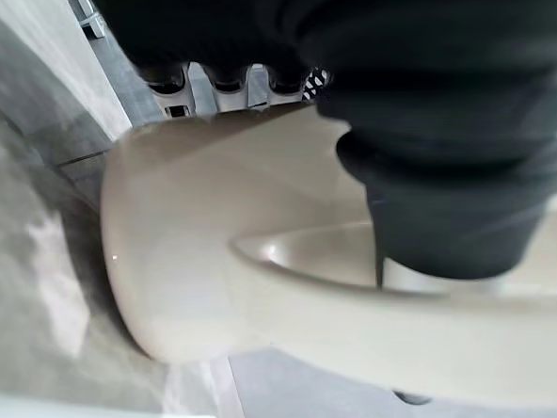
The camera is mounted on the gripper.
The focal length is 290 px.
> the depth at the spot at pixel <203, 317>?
9.2 centimeters.
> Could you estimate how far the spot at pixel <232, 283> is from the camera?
8.8 centimeters.
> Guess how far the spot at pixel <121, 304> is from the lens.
8.9 centimeters.
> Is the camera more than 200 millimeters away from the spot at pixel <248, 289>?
No.
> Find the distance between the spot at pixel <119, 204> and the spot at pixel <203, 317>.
4.4 centimeters.
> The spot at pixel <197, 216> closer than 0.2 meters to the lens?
Yes.
